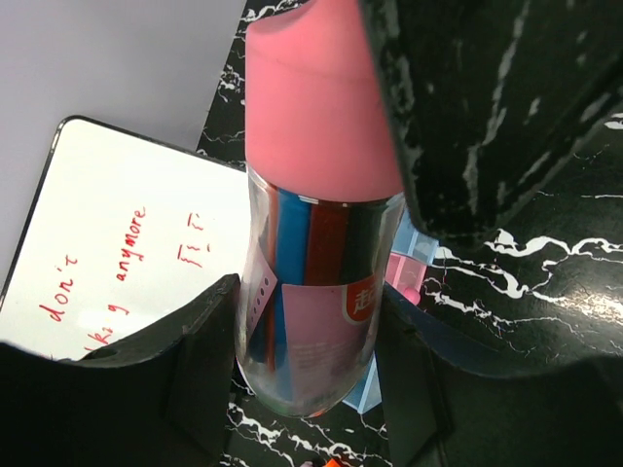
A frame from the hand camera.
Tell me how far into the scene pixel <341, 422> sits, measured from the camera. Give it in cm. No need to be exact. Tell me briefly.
Pixel <341, 422> lies at roughly 43 centimeters from the camera.

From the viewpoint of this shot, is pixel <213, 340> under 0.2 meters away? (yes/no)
yes

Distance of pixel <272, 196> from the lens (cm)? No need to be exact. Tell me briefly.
Relative to the camera, pixel <272, 196> sits at a depth of 8 centimeters.

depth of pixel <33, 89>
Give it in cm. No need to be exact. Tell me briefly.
The z-distance from the camera to pixel <33, 89> is 45 centimeters.

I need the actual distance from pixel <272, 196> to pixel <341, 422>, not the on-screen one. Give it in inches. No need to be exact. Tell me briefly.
The vector from pixel <272, 196> to pixel <341, 422> has a length of 16 inches.

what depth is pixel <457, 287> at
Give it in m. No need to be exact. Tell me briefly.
Along the camera's viewing axis, pixel <457, 287> is 0.39 meters out.

